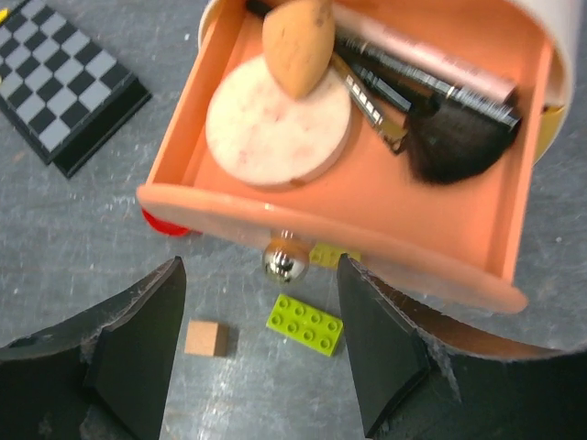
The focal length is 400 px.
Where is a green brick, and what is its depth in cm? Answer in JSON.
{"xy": [297, 320], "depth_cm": 35.5}
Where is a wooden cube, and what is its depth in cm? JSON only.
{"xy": [205, 335], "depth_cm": 36.1}
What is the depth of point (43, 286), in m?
0.466
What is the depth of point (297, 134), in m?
0.225
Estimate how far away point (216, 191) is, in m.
0.241
